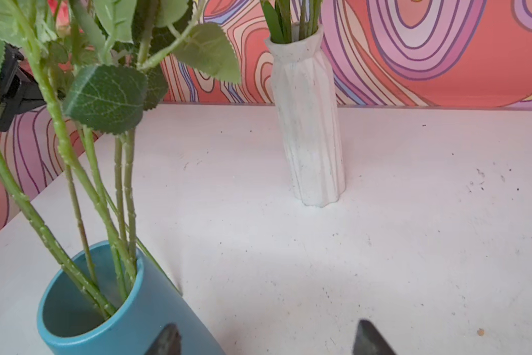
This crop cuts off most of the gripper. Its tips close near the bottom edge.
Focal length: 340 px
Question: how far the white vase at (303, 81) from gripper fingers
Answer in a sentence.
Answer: The separation between the fingertips and the white vase measures 13.4 inches.

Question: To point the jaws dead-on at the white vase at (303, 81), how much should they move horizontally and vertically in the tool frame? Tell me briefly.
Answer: You'd move 1.7 inches right and 1.2 inches down.

